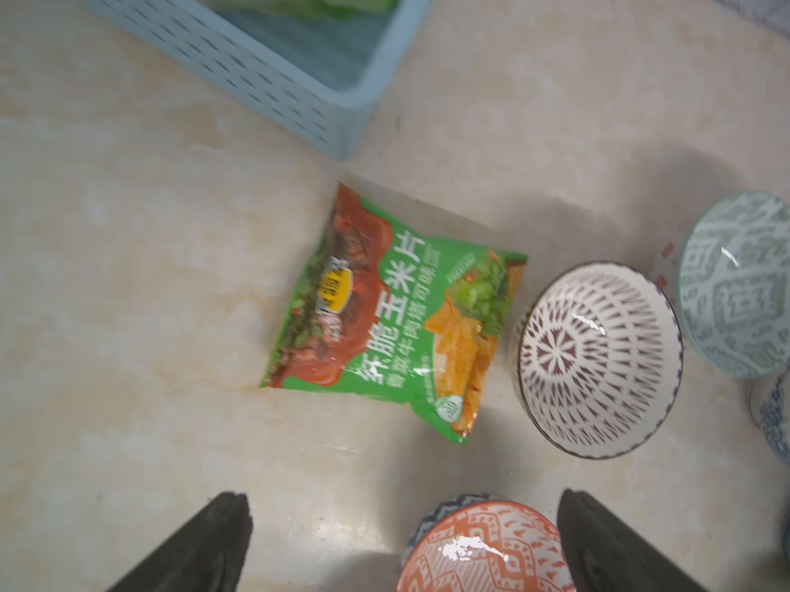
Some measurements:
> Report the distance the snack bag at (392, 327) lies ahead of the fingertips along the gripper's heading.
112 millimeters.
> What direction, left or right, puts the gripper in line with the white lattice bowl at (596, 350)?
Right.
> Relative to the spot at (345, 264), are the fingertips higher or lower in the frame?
Lower.
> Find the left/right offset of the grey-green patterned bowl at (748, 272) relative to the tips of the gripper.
277 millimeters to the right.
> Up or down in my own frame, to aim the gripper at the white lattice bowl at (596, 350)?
Down.
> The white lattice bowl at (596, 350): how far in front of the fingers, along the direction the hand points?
144 millimeters.
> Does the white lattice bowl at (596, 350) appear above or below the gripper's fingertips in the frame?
Above.
